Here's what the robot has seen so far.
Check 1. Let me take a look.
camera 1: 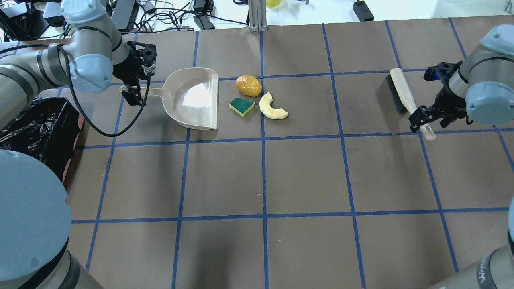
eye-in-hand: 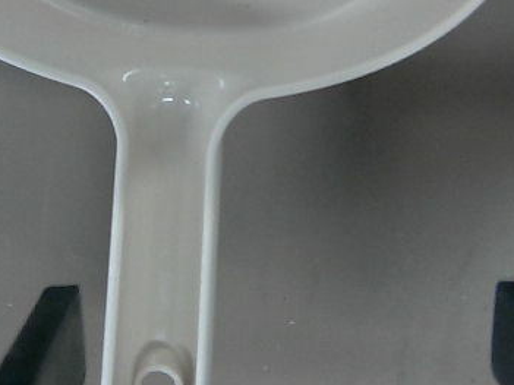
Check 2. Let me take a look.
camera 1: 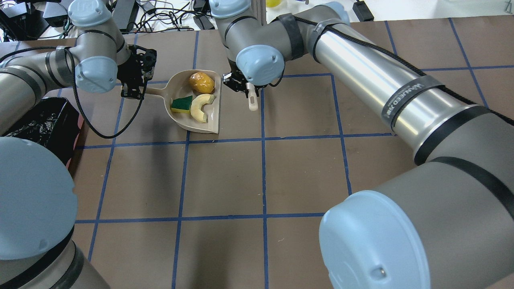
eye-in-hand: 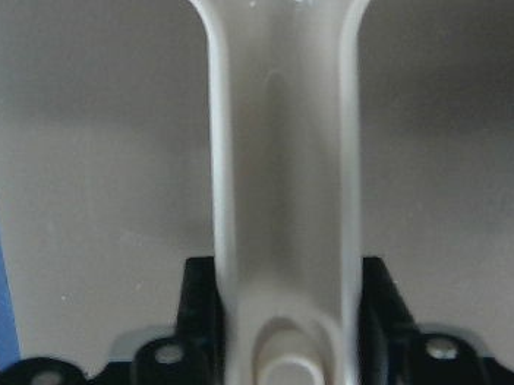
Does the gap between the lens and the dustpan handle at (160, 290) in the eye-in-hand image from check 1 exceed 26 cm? No
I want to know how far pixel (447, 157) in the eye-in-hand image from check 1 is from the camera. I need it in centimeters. Roughly 26.4 cm.
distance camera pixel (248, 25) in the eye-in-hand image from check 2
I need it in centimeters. Looks like 15.3 cm.
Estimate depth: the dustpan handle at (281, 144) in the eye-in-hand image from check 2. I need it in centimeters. Estimated at 15.9 cm.
